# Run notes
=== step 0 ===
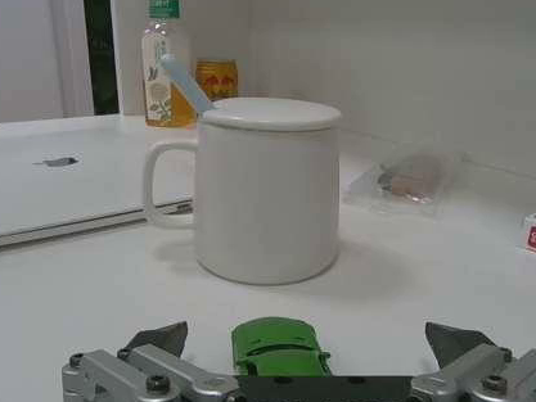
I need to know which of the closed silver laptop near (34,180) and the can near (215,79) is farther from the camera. The can
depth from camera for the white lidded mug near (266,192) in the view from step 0 ~277 millimeters
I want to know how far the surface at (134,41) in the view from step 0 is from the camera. ~790 millimeters
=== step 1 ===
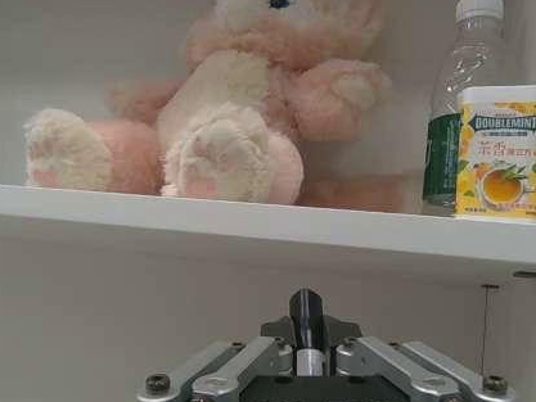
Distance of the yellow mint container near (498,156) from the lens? ~260 millimeters
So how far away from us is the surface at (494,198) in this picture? ~257 millimeters
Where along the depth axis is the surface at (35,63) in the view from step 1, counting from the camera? ~631 millimeters
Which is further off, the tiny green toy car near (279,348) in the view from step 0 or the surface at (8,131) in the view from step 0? The surface at (8,131) in the view from step 0
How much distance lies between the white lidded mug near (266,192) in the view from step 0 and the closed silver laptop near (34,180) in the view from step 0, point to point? ~262 millimeters
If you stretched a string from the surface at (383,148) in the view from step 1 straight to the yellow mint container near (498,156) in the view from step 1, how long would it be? ~228 millimeters
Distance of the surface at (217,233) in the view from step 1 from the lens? ~261 millimeters
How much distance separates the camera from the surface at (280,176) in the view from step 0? ~276 millimeters
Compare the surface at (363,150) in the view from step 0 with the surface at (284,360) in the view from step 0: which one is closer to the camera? The surface at (284,360) in the view from step 0
